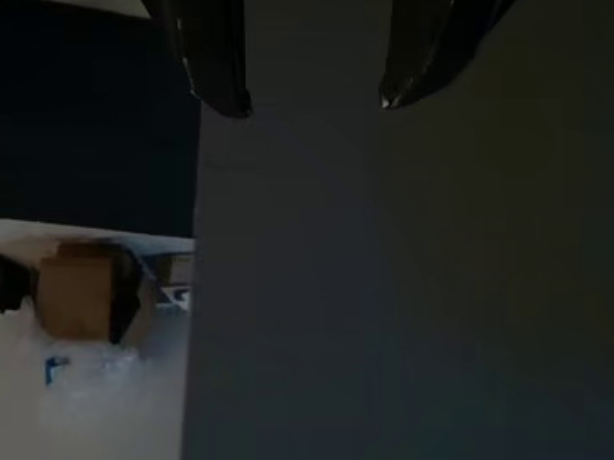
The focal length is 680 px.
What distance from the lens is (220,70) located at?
0.289ft

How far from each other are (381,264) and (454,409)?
0.293ft

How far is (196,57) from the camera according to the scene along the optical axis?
0.08 meters

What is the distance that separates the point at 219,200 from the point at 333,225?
7.4 cm

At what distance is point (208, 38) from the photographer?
0.263 feet

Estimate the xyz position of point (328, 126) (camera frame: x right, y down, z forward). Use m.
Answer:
(0.013, -0.069, 0.445)

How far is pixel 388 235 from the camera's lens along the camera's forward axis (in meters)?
0.41

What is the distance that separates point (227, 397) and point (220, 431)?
0.059 ft

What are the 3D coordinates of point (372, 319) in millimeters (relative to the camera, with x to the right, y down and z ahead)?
(36, 50, 388)

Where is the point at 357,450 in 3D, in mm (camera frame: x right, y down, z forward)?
(25, 113, 357)

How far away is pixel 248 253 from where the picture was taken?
16.07 inches

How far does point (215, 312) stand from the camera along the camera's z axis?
1.289 feet

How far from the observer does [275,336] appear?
38.6cm

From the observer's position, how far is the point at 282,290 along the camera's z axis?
0.40 meters

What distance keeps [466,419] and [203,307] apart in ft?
0.51

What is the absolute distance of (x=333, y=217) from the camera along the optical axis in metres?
0.42
